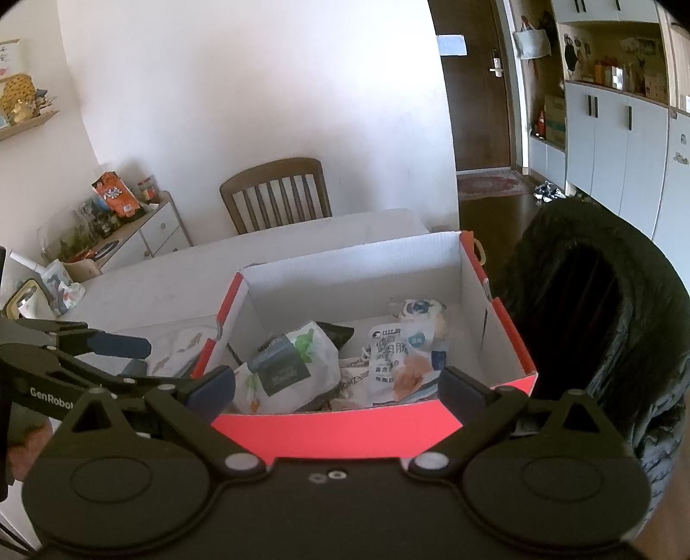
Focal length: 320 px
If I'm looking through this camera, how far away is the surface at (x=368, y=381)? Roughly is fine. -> That's 11 inches.
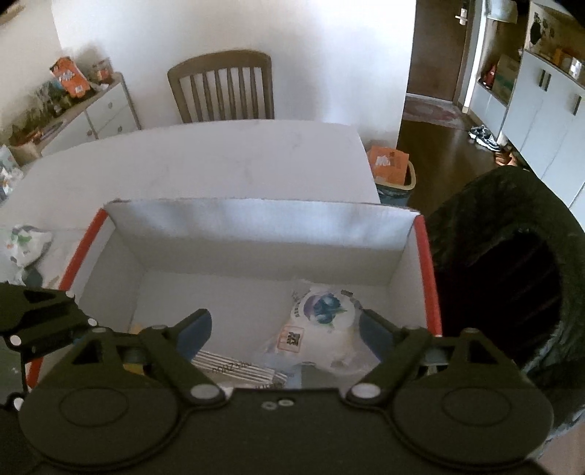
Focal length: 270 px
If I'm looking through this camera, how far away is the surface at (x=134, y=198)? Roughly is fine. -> That's 15 inches.
